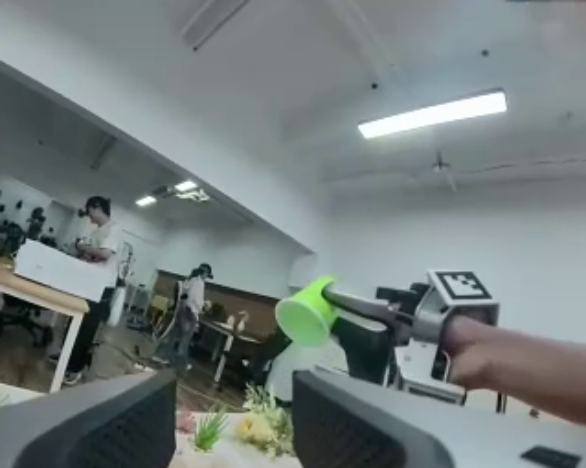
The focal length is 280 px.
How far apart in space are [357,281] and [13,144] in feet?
23.032

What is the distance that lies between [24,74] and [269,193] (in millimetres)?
2736

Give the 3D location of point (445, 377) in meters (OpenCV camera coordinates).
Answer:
(0.142, 0.126, 0.228)

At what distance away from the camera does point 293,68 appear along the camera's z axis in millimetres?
2721

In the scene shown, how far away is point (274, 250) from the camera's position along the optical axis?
15.561 ft

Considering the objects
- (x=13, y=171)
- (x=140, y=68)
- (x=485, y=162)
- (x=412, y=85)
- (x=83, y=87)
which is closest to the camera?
(x=83, y=87)

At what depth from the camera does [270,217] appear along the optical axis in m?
3.308

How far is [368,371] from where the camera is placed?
30.0 cm

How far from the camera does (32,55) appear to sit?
4.570 feet

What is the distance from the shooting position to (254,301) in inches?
177.01

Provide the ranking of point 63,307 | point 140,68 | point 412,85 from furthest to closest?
point 412,85 → point 140,68 → point 63,307

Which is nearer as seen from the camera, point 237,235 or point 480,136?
point 480,136

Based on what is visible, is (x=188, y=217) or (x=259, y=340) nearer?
(x=259, y=340)

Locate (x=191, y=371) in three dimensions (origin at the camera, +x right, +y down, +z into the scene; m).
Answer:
(-1.373, 1.981, 3.500)

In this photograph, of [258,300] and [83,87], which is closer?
[83,87]

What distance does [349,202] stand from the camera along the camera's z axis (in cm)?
415.4

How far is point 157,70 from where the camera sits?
2.265m

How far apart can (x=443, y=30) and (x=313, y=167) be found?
2401 millimetres

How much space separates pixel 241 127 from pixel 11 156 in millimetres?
5205

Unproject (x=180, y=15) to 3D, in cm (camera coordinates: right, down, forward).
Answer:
(-103.6, -226.8, 225.9)

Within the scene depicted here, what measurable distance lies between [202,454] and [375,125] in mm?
2566

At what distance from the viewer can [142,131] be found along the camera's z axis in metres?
2.153

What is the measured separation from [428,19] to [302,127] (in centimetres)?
187.5
